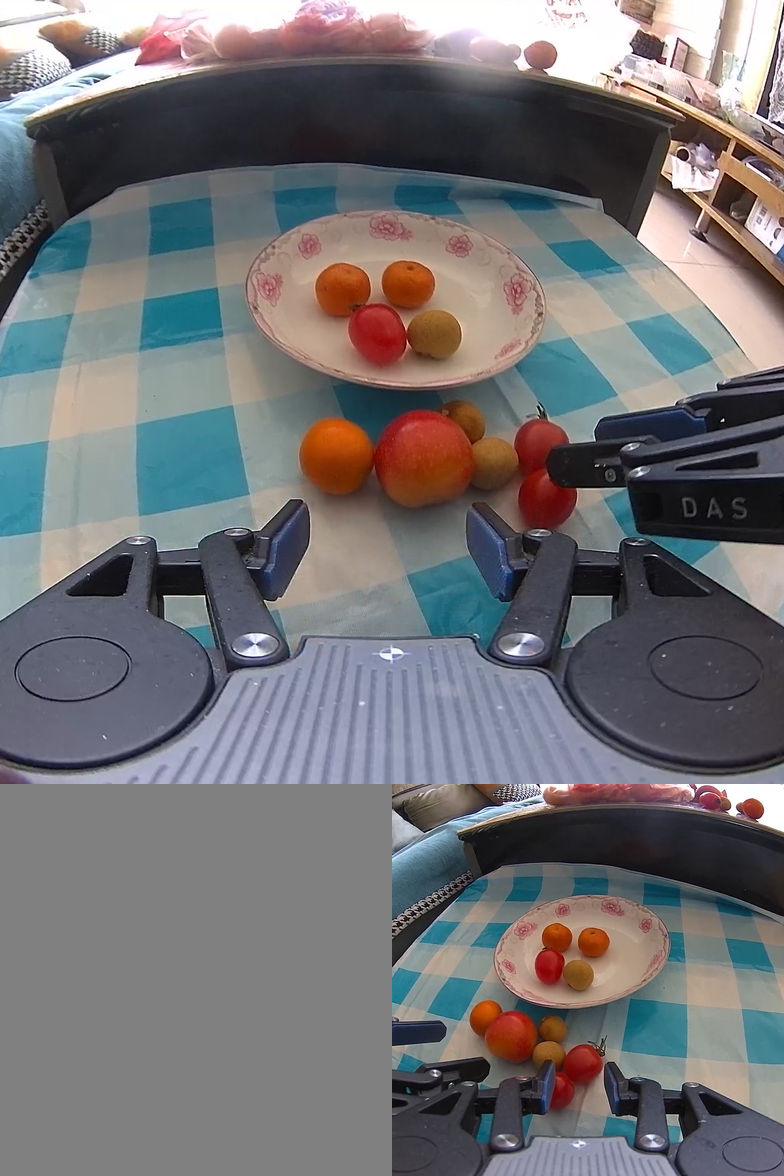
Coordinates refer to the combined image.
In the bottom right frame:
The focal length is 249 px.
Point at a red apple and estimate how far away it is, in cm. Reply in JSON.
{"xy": [510, 1036], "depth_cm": 18.9}
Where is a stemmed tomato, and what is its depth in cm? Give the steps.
Pixel: (583, 1063)
Opposite edges: (580, 1082), (585, 1044)
Span in the image = sqrt((585 - 580)^2 + (1082 - 1044)^2) = 38 px
Actual span: about 2.9 cm
Depth = focal length * actual span / span in the image = 249 * 2.9 / 38 = 19.0 cm
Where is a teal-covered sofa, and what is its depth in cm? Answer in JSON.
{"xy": [393, 864], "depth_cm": 29.8}
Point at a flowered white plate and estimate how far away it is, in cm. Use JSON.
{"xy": [630, 964], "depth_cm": 25.2}
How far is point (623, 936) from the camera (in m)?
0.28
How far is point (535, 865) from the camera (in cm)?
36.8
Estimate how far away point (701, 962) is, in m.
0.25
